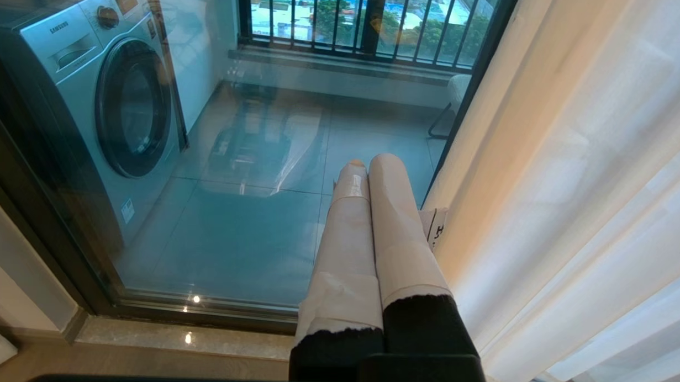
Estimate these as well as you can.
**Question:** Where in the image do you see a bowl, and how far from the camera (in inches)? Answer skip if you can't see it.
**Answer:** skip

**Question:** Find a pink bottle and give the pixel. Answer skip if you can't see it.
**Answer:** skip

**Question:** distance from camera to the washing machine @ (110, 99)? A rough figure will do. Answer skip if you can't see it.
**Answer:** 27 inches

